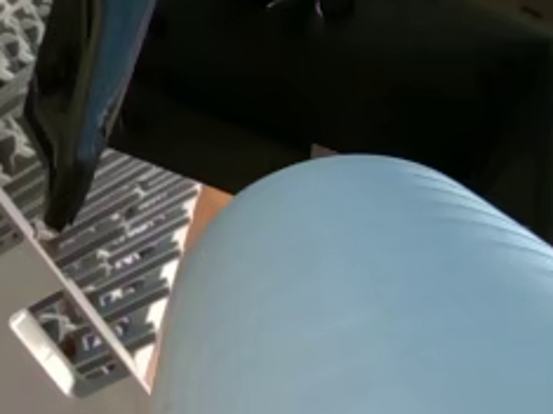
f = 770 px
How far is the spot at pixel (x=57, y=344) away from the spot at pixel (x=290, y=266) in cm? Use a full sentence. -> The spot at pixel (x=57, y=344) and the spot at pixel (x=290, y=266) are 34.5 cm apart.
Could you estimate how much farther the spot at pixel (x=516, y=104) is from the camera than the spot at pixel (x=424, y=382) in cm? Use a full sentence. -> Along the optical axis, the spot at pixel (x=516, y=104) is offset behind the spot at pixel (x=424, y=382) by 12.1 cm.
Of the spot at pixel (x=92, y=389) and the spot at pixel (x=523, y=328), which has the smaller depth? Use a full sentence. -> Weighing the spot at pixel (x=92, y=389) against the spot at pixel (x=523, y=328) for camera distance, the nearer is the spot at pixel (x=523, y=328).
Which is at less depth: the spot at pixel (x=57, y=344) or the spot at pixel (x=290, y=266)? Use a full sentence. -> Out of the spot at pixel (x=57, y=344) and the spot at pixel (x=290, y=266), closest to the camera is the spot at pixel (x=290, y=266).
